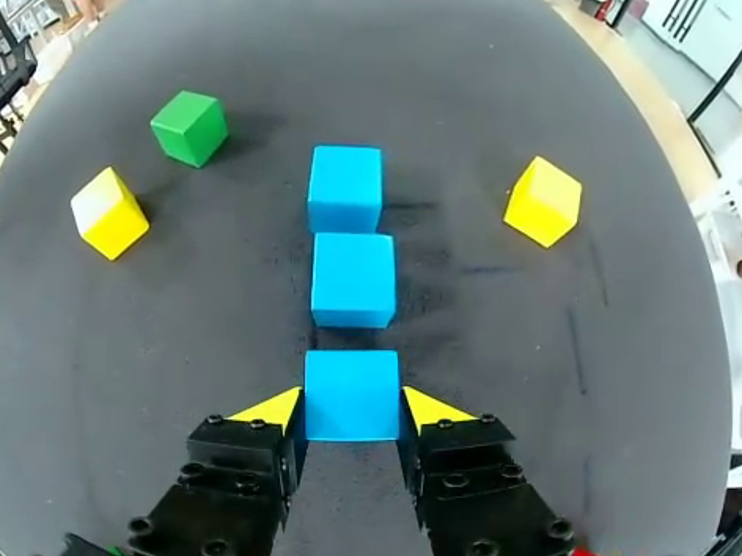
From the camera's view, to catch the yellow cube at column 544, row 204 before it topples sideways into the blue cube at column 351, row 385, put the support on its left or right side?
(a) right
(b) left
(b) left
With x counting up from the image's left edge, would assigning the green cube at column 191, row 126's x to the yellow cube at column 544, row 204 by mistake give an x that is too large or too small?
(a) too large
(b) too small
(b) too small
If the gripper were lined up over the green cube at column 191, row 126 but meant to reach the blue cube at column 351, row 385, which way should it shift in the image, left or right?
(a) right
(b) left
(a) right
